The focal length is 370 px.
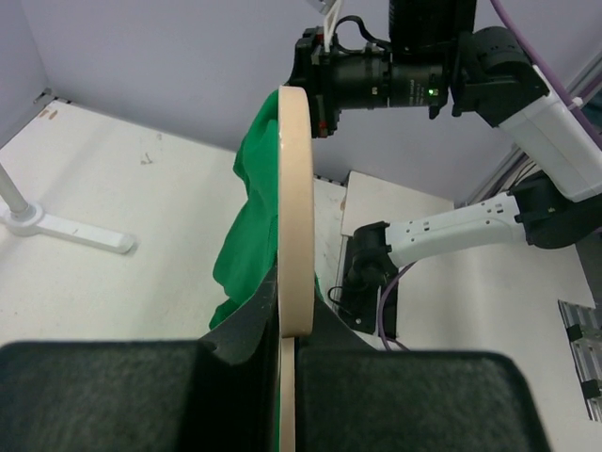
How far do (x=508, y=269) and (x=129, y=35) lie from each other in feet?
3.151

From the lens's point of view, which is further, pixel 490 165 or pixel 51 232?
pixel 490 165

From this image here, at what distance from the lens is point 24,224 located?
0.608 metres

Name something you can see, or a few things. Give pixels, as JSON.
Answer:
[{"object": "hanger", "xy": [293, 187]}]

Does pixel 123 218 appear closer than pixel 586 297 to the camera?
Yes

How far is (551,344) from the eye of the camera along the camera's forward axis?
74.7 cm

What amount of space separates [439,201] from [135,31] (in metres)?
0.769

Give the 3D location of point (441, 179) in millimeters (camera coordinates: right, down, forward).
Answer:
(322, -118, 874)

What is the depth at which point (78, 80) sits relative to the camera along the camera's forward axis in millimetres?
832

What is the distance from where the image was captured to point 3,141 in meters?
0.732

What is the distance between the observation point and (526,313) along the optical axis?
0.778 meters

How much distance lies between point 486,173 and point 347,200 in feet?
1.073

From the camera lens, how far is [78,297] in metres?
0.586

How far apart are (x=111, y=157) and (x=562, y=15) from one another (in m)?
0.868

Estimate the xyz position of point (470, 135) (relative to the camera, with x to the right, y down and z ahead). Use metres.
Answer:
(0.347, -0.198, 0.772)

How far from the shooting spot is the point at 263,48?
0.708 meters

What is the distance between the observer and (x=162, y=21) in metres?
0.699

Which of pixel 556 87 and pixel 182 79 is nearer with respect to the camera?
pixel 556 87
